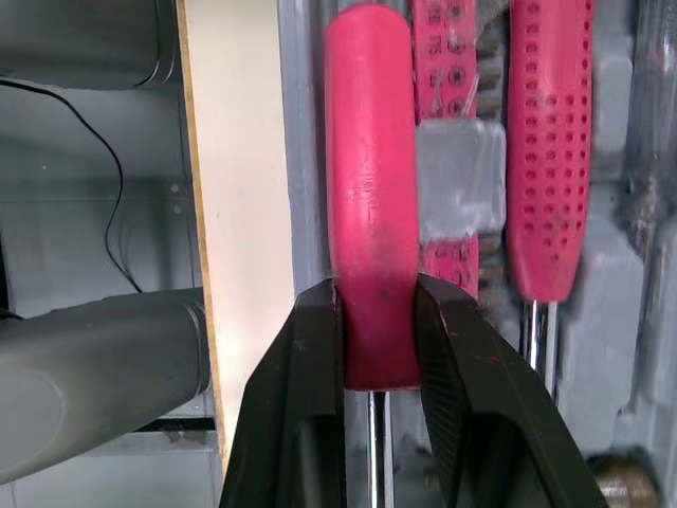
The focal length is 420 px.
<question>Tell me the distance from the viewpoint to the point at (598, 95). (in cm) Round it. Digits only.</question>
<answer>11</answer>
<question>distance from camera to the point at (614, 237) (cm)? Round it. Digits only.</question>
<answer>12</answer>
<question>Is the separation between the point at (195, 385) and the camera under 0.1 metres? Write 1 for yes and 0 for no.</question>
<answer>0</answer>
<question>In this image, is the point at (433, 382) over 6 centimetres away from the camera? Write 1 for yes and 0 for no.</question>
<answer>1</answer>
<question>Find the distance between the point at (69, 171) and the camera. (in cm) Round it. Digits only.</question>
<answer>80</answer>
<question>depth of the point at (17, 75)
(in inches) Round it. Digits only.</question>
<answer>9</answer>
